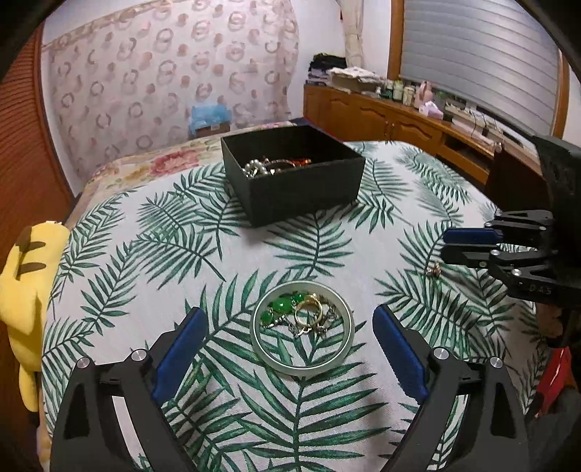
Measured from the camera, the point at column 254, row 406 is 10.9 centimetres away.
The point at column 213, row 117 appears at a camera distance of 162.9 centimetres.
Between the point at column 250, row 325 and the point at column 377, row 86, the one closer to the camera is the point at column 250, row 325.
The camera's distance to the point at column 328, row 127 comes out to 183.1 centimetres.
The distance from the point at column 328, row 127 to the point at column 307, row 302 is 205.0 centimetres.
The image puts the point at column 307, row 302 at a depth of 16.0 centimetres.
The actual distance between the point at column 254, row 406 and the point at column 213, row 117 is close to 205.5 centimetres.
